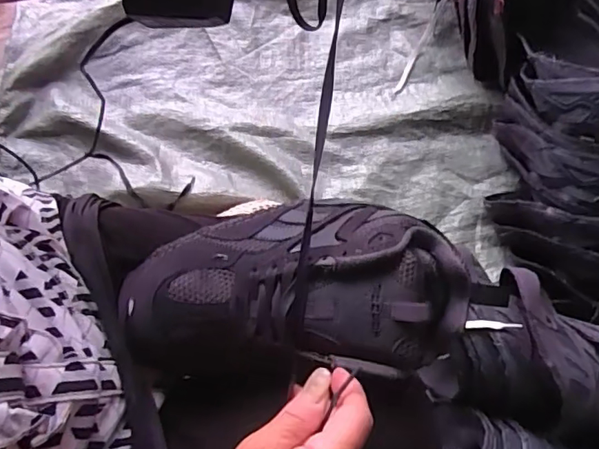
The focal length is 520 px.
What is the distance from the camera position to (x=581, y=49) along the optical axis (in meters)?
0.79

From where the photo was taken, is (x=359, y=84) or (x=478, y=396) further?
(x=359, y=84)

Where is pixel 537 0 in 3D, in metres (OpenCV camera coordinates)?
(0.378, -0.356, 0.818)

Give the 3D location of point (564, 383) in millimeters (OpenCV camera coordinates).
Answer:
(309, 186, 602)

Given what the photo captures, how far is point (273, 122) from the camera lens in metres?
0.84

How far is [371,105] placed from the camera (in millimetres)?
861

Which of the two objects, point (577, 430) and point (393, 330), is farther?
point (577, 430)

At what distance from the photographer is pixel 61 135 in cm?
82.5

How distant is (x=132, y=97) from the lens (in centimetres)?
85.8

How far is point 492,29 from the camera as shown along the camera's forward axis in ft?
2.51

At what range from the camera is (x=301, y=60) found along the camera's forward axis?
88.1 cm

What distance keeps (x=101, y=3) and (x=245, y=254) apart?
71.2 centimetres

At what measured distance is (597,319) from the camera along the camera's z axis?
69.0 centimetres

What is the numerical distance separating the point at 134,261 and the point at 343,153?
0.51 m

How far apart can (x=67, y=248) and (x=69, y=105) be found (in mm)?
509

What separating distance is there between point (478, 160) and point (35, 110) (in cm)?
71.7

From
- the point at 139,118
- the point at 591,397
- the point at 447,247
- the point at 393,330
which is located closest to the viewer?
the point at 393,330

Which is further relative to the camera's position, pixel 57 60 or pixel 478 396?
pixel 57 60

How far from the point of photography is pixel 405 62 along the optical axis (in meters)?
0.89

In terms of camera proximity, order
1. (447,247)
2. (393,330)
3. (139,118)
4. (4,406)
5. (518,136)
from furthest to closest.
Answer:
(139,118)
(518,136)
(447,247)
(393,330)
(4,406)

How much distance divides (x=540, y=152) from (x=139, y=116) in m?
0.62

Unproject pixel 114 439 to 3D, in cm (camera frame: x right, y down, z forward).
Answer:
(-12.9, 15.0, 35.9)

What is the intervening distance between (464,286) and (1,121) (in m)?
0.77
